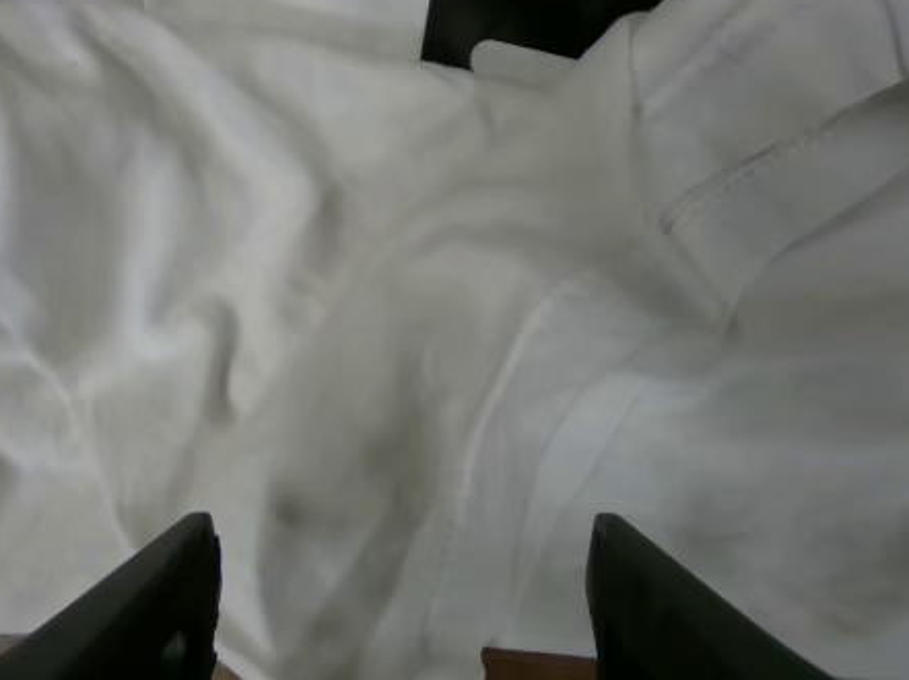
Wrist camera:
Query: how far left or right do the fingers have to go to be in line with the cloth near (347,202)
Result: left: 1.2 centimetres
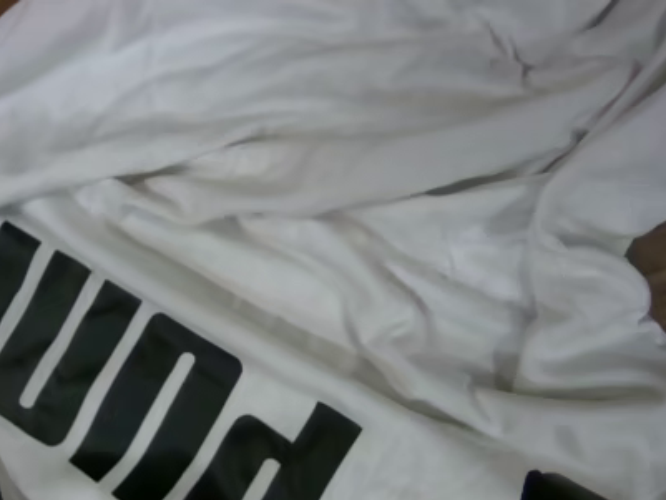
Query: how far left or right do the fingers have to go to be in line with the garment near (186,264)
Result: left: 4.0 centimetres
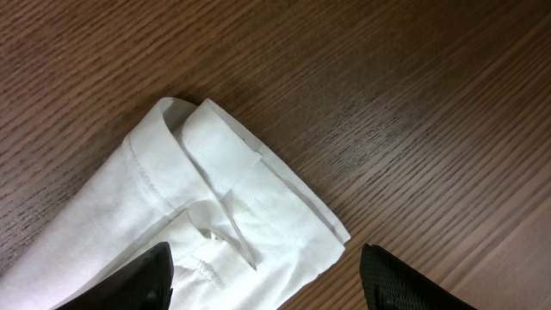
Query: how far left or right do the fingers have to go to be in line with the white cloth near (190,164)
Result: left: 4.2 centimetres
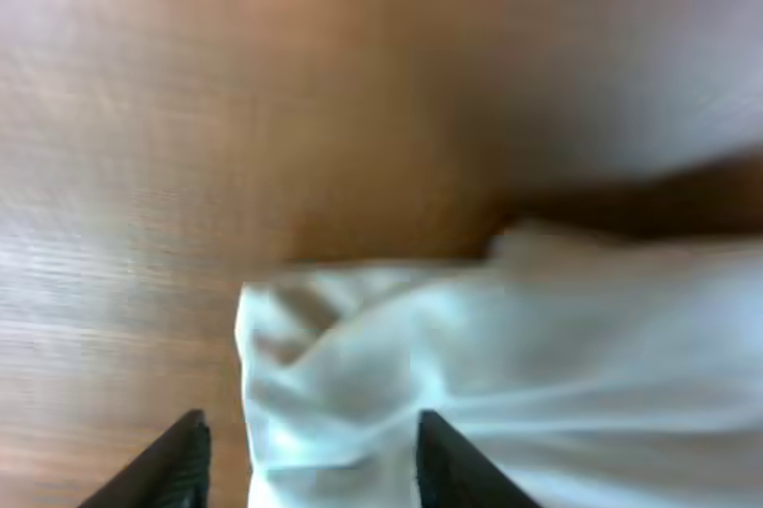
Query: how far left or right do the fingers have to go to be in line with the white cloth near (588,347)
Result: right: 6.7 centimetres
